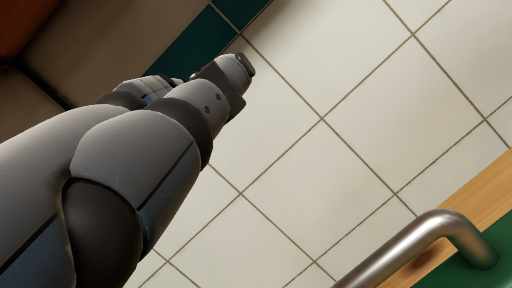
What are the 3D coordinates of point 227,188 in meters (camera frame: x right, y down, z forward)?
(-0.039, 0.062, 0.567)

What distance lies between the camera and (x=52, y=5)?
485 millimetres

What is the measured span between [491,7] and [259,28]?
28.4 centimetres

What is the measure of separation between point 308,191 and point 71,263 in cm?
51.9

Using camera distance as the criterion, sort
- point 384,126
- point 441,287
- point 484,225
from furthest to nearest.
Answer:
point 384,126
point 484,225
point 441,287

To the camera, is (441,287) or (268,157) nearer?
(441,287)

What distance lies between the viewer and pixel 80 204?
68mm

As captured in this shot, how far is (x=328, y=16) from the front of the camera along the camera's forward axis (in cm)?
50.2

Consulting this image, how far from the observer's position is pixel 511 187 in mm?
442

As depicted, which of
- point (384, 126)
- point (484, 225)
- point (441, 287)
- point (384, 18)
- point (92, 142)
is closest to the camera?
point (92, 142)

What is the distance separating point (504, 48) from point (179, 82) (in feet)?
1.63

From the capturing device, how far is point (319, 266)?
23.76 inches

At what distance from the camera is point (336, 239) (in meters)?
0.59

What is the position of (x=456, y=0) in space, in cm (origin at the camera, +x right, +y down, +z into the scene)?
(24.3, -17.4, 49.7)

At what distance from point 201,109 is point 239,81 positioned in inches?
1.20

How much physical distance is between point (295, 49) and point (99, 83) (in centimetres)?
25.4

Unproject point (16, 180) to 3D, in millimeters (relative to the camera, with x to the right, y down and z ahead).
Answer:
(-36, 6, 62)

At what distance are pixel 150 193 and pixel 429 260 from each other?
0.45m

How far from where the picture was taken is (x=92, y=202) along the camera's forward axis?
69 millimetres

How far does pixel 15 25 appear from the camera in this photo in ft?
1.47

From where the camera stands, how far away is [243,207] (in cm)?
57.5

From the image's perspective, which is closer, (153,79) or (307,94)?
(153,79)

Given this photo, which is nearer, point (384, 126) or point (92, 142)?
point (92, 142)
